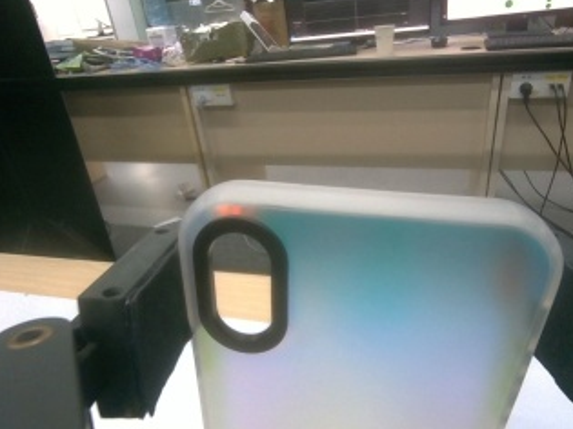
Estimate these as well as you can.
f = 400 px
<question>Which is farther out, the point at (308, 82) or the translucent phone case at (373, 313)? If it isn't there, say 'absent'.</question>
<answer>point at (308, 82)</answer>
